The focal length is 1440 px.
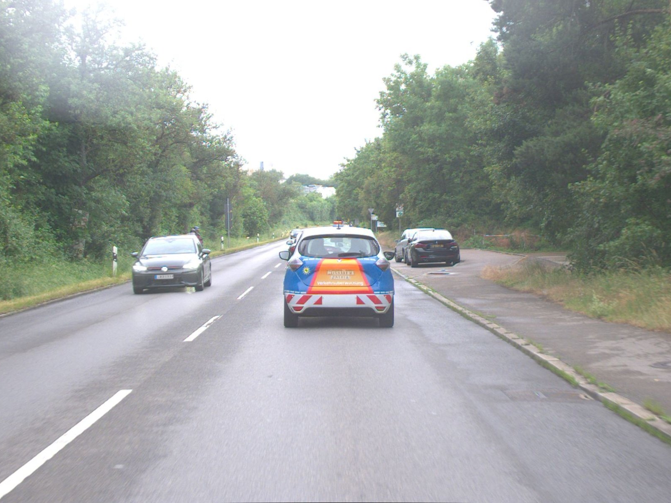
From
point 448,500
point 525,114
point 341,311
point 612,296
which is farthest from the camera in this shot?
point 525,114

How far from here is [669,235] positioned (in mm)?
25589

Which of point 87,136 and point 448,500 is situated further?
point 87,136

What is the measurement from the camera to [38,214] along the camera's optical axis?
161 ft

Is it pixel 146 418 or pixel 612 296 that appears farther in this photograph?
pixel 612 296

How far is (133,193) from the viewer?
2131 inches

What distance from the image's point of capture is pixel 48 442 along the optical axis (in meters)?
10.2

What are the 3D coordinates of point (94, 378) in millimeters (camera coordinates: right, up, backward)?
(-2482, -1297, -14807)

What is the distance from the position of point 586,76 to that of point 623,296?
9.15m

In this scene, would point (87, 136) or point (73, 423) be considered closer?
point (73, 423)

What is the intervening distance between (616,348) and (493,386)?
338cm

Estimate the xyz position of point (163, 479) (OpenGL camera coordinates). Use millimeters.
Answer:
(-1031, -1358, -8612)

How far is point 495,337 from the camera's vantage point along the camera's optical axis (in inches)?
793

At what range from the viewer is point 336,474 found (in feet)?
29.2

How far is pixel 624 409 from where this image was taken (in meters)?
12.1

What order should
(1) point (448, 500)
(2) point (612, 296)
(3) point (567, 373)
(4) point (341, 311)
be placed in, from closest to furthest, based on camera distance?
(1) point (448, 500) → (3) point (567, 373) → (4) point (341, 311) → (2) point (612, 296)

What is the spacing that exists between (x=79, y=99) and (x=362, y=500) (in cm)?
4672

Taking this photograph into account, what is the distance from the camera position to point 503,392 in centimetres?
1358

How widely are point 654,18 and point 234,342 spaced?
16.7 meters

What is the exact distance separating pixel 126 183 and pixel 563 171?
1014 inches

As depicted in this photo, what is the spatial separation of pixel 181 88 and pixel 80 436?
5478 cm

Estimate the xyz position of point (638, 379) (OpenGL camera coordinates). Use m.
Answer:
(2.99, -1.26, -14.19)

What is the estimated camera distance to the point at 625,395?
42.8 feet
